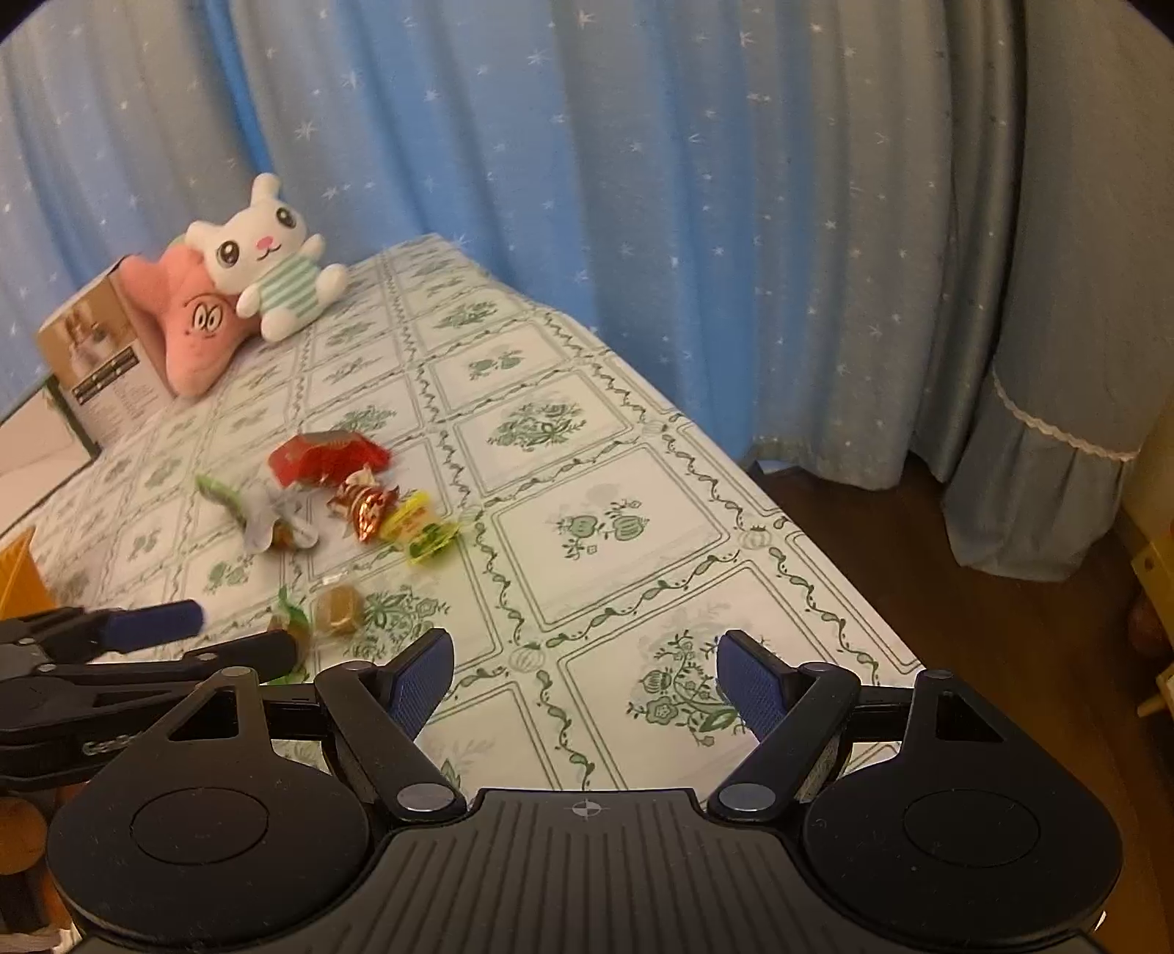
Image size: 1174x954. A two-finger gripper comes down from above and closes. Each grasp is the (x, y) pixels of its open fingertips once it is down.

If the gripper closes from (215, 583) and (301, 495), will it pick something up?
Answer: No

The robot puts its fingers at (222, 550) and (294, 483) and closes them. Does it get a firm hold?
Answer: No

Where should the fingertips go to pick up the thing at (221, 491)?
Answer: [[215, 546], [265, 487]]

